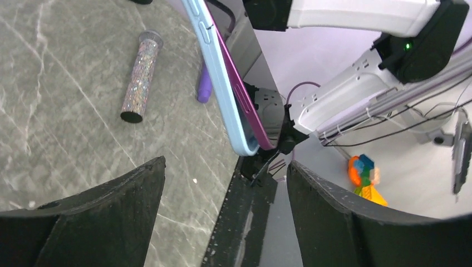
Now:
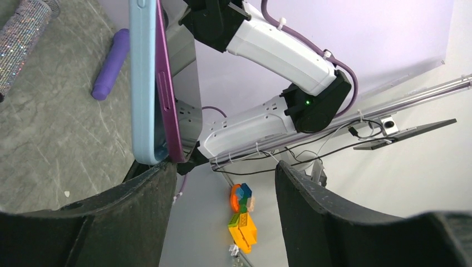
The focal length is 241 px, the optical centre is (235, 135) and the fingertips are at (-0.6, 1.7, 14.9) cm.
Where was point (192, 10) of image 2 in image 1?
[244, 3]
